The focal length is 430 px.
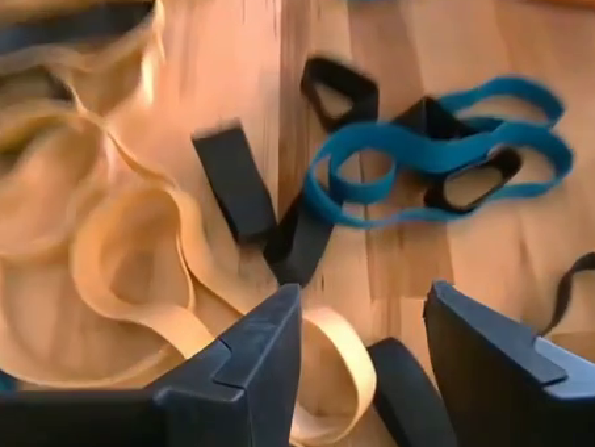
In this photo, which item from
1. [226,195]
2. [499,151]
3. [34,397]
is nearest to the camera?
[34,397]

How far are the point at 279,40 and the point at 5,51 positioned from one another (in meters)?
0.142

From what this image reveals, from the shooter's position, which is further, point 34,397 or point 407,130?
point 407,130

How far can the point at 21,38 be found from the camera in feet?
0.710

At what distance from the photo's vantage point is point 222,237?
209mm

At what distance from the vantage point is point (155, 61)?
24.4 cm

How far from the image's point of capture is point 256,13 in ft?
0.901

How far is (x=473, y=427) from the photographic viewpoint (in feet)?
0.248

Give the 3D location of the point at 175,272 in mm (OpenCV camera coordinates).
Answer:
(-56, 23, 201)

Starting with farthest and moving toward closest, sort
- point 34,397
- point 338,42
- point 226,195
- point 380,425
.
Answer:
1. point 338,42
2. point 226,195
3. point 380,425
4. point 34,397

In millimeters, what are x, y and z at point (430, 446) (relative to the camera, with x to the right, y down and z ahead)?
(53, 88, 163)

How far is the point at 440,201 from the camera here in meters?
0.212

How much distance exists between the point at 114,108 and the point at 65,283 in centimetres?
9.8

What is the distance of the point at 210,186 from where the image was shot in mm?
206

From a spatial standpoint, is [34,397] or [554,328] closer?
[34,397]

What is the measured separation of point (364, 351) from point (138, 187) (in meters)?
0.129

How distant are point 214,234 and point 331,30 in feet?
0.512

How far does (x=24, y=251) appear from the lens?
0.197m

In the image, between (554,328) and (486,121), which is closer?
(554,328)

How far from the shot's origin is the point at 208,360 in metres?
0.066

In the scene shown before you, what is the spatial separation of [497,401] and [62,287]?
0.188 metres

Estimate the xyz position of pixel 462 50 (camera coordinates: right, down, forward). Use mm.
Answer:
(109, -113, 272)

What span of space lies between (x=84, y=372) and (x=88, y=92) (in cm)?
14.4
